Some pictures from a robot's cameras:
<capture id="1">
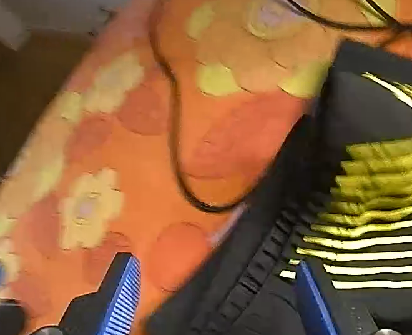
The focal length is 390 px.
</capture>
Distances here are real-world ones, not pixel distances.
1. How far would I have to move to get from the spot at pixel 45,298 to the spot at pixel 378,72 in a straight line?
My estimate is 10.7 in.
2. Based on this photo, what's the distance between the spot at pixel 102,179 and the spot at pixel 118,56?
It's about 5.3 in.
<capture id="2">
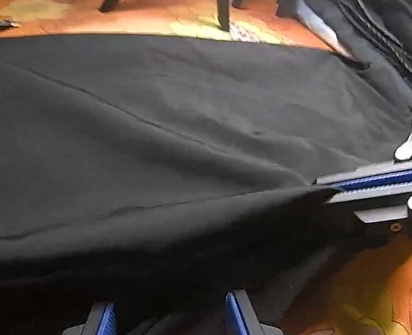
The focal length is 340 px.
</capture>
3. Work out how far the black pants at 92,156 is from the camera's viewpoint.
It's 5.9 in away.
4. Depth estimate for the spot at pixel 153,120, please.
Close to 7.0 in.
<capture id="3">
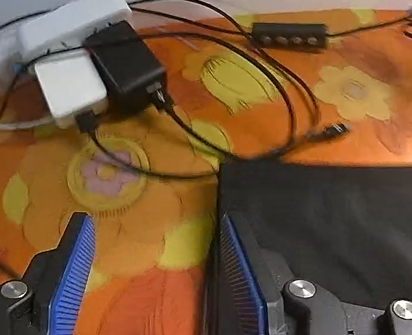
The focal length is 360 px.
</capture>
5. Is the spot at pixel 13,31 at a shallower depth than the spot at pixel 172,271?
no
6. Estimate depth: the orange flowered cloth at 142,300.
Estimated at 7.2 in.
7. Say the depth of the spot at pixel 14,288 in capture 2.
Roughly 3.3 in from the viewpoint.
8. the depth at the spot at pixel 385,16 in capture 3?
About 12.2 in.
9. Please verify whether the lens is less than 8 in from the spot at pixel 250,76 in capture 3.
no
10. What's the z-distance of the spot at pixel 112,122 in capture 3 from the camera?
10.1 in from the camera.
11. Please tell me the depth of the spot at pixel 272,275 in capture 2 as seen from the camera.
4.5 in from the camera.
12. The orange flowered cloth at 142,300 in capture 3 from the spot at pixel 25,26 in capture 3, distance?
About 8.4 in, straight-line.
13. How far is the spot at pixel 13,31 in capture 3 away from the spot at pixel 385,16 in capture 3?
13.8 in or so.
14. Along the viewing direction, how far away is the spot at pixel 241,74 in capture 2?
It's about 9.5 in away.
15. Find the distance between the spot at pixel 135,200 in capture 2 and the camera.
The camera is 5.5 in from the spot at pixel 135,200 in capture 2.
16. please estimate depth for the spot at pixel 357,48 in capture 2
14.6 in, roughly.
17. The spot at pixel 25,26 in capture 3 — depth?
Looks like 9.0 in.
